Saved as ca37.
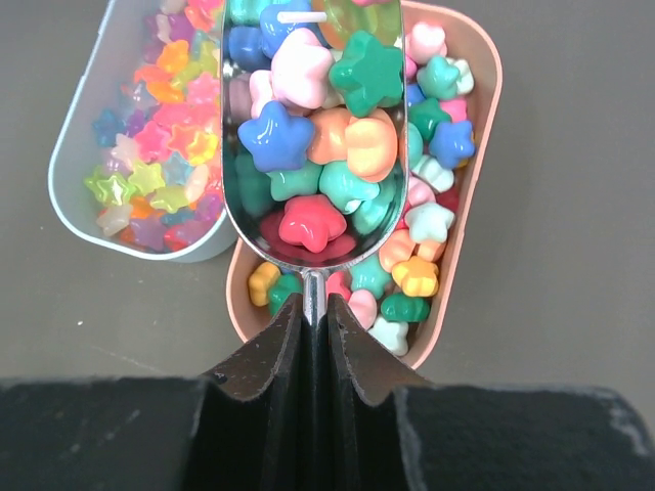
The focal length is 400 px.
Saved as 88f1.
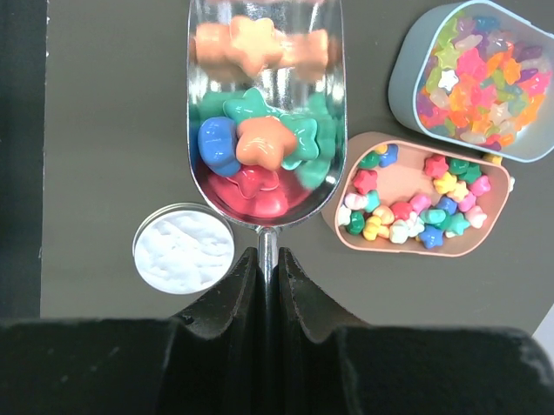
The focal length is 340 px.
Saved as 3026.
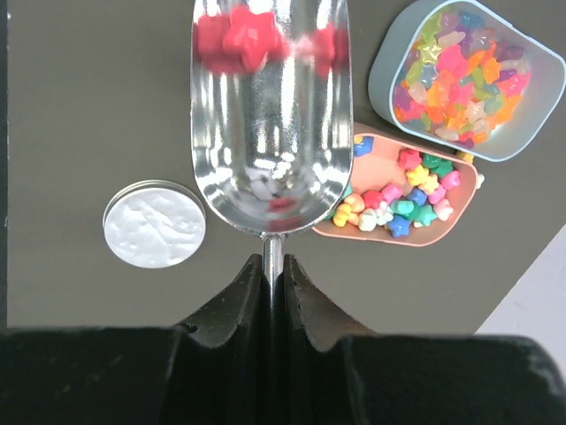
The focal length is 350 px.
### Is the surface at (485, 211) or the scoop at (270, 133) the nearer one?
the scoop at (270, 133)

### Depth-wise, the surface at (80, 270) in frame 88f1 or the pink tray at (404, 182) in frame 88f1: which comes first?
the surface at (80, 270) in frame 88f1

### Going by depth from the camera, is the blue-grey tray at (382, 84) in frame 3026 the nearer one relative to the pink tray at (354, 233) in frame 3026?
yes

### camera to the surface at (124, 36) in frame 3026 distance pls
0.229 metres

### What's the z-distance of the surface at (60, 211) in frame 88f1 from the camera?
0.258 metres

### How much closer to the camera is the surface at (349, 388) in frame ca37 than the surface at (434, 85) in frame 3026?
0.232 metres

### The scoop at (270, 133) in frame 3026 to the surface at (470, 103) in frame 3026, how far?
0.281 metres

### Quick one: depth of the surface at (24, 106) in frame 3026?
0.232 metres

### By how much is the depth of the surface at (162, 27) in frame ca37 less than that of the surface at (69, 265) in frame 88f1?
0.040 metres

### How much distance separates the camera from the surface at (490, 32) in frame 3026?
0.290 metres

